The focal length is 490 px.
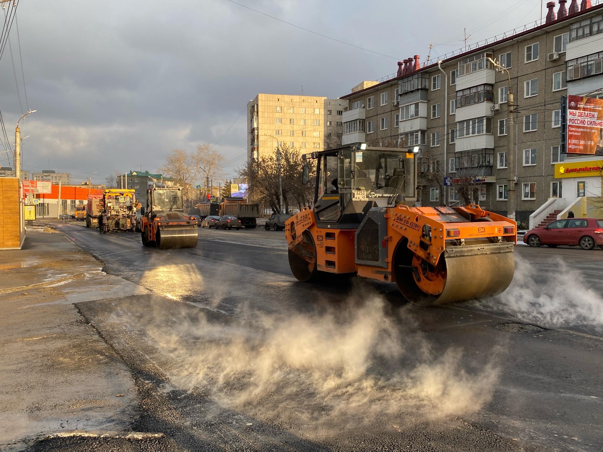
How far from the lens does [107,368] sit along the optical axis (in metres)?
5.19

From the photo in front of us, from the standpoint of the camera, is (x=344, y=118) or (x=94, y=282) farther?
(x=344, y=118)

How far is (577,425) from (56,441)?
3.83 metres

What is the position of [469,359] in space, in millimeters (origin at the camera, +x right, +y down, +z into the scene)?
(1803, 1434, 5215)

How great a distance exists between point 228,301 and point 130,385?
4.30 meters

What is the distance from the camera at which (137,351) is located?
5816 mm

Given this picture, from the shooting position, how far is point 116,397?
14.3ft

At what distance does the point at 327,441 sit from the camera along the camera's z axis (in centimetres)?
344

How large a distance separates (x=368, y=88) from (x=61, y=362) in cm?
4952

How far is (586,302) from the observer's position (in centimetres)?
810

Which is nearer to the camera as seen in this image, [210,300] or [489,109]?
[210,300]

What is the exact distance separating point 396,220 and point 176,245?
1475 cm

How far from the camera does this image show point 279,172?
51.1 metres

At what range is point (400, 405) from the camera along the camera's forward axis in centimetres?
404

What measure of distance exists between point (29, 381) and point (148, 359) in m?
1.18

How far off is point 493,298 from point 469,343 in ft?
9.58

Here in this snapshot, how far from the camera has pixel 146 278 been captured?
1227cm

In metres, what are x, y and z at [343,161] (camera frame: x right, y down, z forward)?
(0.86, -1.31, 9.91)

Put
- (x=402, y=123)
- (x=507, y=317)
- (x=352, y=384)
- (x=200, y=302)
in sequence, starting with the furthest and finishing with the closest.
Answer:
(x=402, y=123) > (x=200, y=302) > (x=507, y=317) > (x=352, y=384)

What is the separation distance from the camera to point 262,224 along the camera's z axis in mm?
59344

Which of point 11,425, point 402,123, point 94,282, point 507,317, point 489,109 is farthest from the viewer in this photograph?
point 402,123

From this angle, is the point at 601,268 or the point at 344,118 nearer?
the point at 601,268

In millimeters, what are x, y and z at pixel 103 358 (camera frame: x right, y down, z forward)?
(-2265, 1514, 5555)
